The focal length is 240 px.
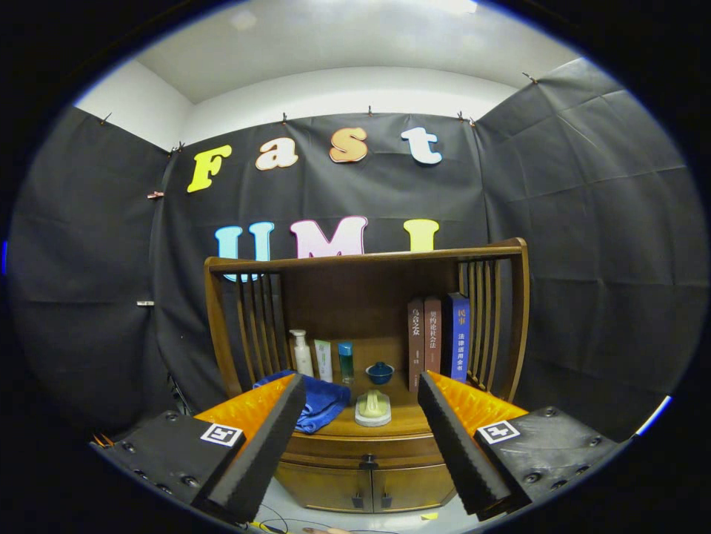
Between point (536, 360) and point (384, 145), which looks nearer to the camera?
point (536, 360)

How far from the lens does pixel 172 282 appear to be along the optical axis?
105.2 centimetres

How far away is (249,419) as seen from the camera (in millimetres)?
78

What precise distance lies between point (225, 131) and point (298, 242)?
44.14 inches

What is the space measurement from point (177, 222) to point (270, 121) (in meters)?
0.93

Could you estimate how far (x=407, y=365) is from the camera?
670mm

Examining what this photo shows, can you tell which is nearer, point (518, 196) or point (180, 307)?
point (518, 196)

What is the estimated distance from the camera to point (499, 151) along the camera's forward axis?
1.02 metres

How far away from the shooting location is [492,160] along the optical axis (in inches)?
43.09

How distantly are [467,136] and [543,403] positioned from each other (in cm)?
169.3

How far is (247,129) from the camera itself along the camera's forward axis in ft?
3.95

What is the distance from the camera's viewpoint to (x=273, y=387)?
0.11 metres

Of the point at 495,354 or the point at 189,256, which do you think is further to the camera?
the point at 189,256

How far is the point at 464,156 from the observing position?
46.72 inches

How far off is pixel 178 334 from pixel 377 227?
4.183 ft

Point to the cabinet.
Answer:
[364,475]

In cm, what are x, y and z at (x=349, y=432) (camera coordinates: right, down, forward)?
(-1.4, 36.6, 36.7)

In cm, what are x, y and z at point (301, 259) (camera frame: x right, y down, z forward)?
(-8.3, -1.3, 37.0)
